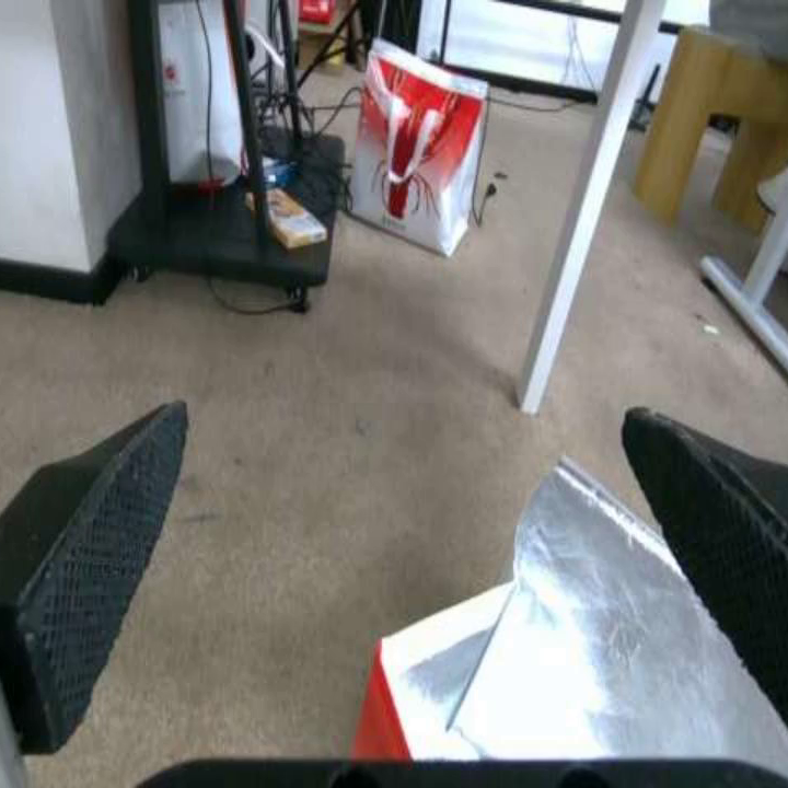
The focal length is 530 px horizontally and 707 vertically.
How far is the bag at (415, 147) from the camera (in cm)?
126.4
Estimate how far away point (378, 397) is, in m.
0.92
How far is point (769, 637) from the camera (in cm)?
8.2
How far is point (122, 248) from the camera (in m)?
1.00
